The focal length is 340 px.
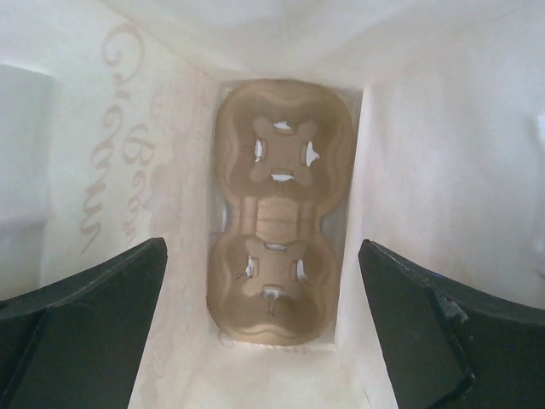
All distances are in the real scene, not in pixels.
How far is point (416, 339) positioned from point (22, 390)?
96 mm

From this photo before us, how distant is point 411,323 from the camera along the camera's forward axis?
0.324ft

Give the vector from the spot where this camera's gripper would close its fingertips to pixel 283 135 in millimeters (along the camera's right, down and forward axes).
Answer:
(14, -70, 91)

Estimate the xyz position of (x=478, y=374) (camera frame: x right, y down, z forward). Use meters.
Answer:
(0.044, 0.034, 0.068)

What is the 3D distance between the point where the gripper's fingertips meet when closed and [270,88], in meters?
0.135

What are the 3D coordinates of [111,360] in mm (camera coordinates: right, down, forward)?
(-46, 46, 99)

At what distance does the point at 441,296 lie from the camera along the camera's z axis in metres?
0.085

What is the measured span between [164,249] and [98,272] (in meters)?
0.051

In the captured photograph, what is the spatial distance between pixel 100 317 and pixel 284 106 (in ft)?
0.615

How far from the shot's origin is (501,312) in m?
0.071

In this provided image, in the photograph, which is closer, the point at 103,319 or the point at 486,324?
the point at 486,324

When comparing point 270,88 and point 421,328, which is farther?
point 270,88

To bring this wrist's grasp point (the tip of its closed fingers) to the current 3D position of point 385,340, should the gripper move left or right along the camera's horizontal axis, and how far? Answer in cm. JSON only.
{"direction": "right", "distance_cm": 4.4}

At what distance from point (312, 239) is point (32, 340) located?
0.199m

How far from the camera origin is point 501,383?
63 millimetres

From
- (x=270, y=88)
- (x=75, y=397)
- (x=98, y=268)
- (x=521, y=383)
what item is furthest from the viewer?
(x=270, y=88)

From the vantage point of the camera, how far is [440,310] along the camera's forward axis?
0.272ft

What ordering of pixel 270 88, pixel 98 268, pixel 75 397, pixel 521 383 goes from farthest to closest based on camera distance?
pixel 270 88 > pixel 98 268 > pixel 75 397 > pixel 521 383

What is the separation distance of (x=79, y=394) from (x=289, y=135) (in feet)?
0.645

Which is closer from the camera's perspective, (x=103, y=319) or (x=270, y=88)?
(x=103, y=319)

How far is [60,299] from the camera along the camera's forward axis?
80 millimetres

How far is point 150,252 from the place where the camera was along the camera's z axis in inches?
5.20

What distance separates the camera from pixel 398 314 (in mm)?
109

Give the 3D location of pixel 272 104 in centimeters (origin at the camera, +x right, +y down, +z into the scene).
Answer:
(0.5, -7.3, 23.8)

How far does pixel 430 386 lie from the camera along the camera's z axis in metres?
0.087

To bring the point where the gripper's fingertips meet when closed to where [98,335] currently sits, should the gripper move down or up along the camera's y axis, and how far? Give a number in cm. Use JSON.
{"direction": "down", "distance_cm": 1.7}
